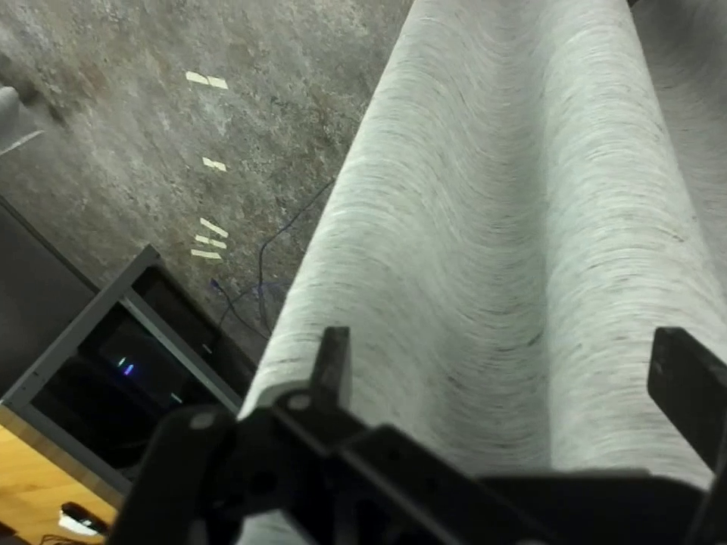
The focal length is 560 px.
**farther from camera: the spot at pixel <597, 392> than the spot at pixel <369, 334>?
(a) Yes
(b) No**
b

**How far from the camera would you say the spot at pixel <694, 397> is?
(a) 13 cm
(b) 21 cm**
a

**Nearer to camera: the spot at pixel <366, 295>, or the spot at pixel <233, 353>?
(a) the spot at pixel <366, 295>
(b) the spot at pixel <233, 353>**
a

